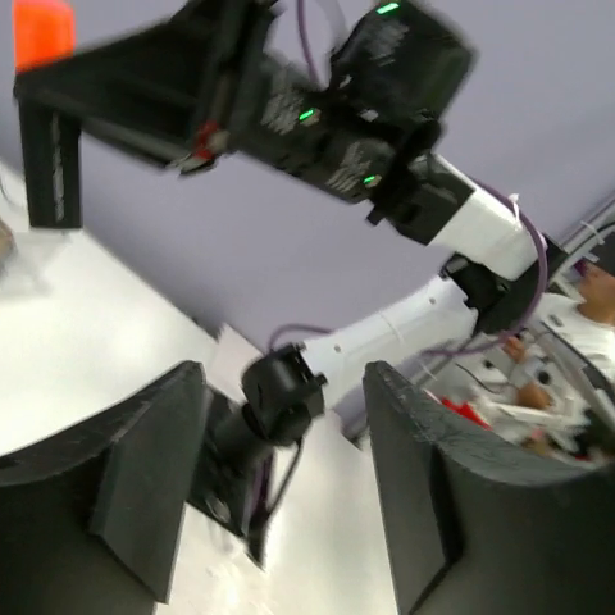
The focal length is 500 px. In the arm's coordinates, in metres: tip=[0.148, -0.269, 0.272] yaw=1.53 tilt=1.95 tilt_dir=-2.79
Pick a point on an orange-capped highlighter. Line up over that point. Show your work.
Orange-capped highlighter: pixel (44, 22)
Going straight down, the gripper lands: below the picture
Offset right in the picture ≈ -0.151 m
Offset up in the picture ≈ 0.106 m
Picture right, in the arm's axes = (cos(yaw), sin(yaw)) = (cos(1.53), sin(1.53)) = (0.041, 0.999)
Picture up, in the arm's axes = (-sin(yaw), cos(yaw)) = (-0.999, 0.041)
Move = offset right × picture right + offset up × picture up = -0.151 × (0.041, 0.999) + 0.106 × (-0.999, 0.041) = (-0.112, -0.147) m
New position = tip + move = (0.148, -0.269) + (-0.112, -0.147) = (0.036, -0.416) m
Distance to move = √((-0.112)² + (-0.147)²) = 0.185 m
Already lined up (within 0.02 m)? 0.185 ≥ 0.02, so no
